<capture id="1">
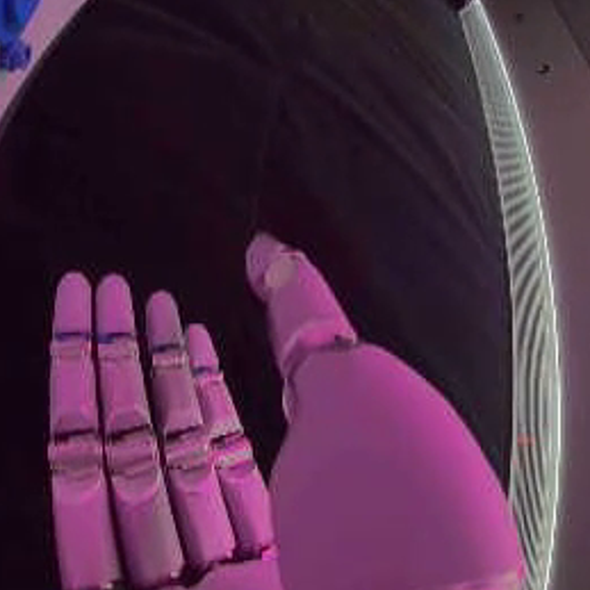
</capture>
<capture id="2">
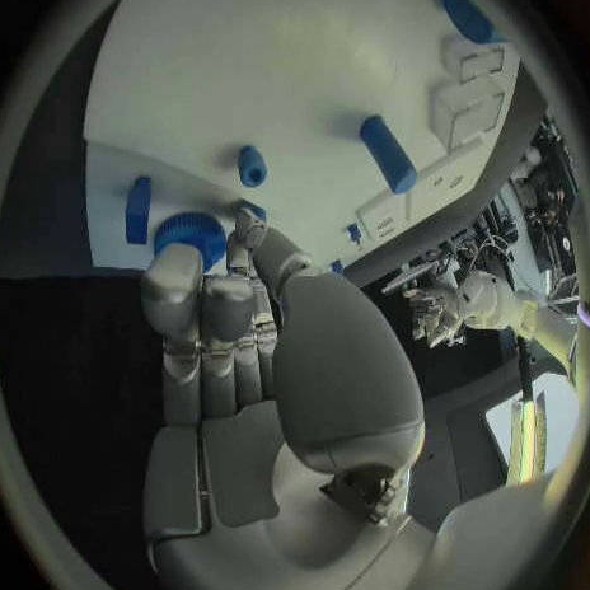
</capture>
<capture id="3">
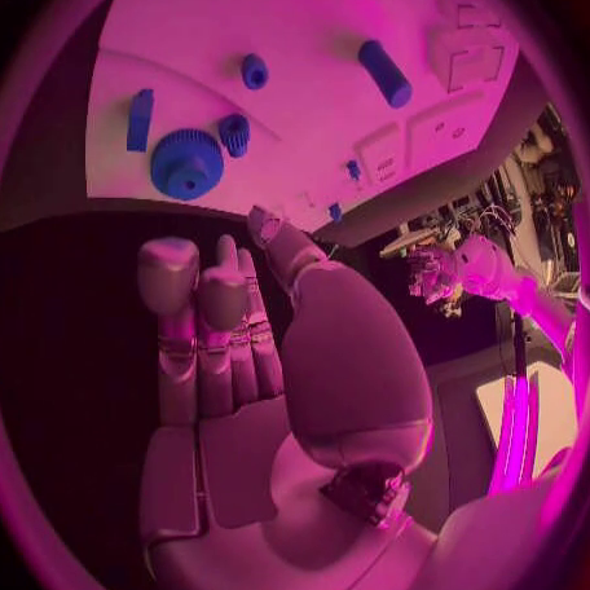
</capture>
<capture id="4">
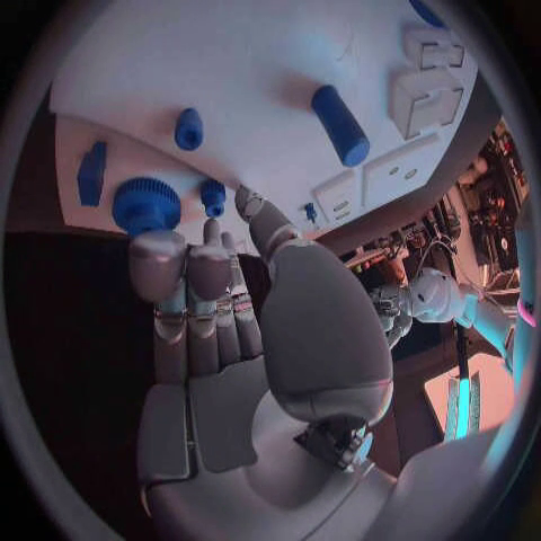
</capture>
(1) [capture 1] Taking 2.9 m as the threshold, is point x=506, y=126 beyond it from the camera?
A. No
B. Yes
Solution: A. No
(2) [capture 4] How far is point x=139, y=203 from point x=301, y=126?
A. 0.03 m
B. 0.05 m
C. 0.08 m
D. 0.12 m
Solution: D. 0.12 m
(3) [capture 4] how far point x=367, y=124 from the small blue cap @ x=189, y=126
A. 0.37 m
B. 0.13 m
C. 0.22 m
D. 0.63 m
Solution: B. 0.13 m
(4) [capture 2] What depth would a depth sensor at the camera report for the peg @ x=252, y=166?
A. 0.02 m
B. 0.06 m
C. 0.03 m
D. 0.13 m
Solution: B. 0.06 m
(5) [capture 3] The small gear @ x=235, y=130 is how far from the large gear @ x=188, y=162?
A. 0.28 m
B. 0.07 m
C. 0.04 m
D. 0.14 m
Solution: C. 0.04 m
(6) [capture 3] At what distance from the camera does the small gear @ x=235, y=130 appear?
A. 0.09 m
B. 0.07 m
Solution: A. 0.09 m
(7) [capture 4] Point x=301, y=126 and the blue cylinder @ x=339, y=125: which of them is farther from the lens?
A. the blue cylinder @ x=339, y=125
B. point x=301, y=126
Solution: B. point x=301, y=126
